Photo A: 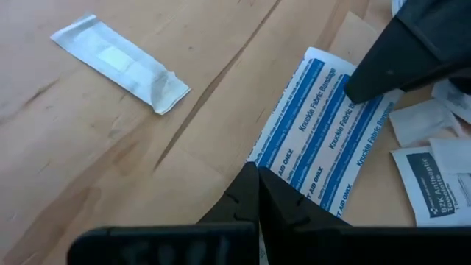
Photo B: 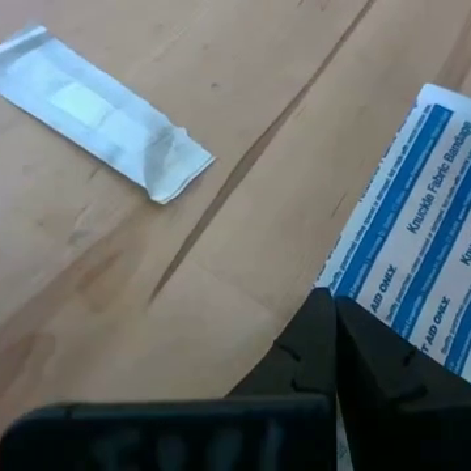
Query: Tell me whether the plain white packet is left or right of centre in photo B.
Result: Left
